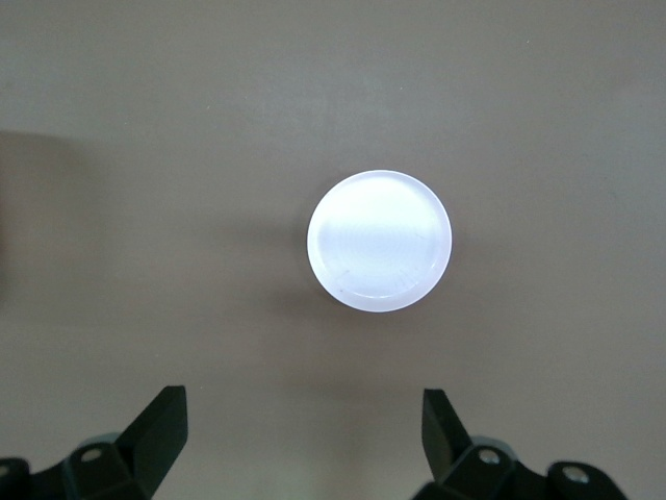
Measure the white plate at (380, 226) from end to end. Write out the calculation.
Physical span ~ 18.6 cm
Edges: (329, 291), (430, 190)
Span in pixels = sqrt((430 - 329)**2 + (291 - 190)**2) = 143 px
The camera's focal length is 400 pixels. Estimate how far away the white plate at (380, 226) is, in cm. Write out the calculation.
Depth = focal length * physical span / span in pixels = 400 * 18.6 / 143 = 52.0 cm
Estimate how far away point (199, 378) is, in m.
0.577
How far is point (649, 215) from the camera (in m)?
0.519
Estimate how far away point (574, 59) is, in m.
0.483
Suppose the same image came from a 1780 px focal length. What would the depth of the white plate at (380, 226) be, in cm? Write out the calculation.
Depth = focal length * physical span / span in pixels = 1780 * 18.6 / 143 = 231.5 cm
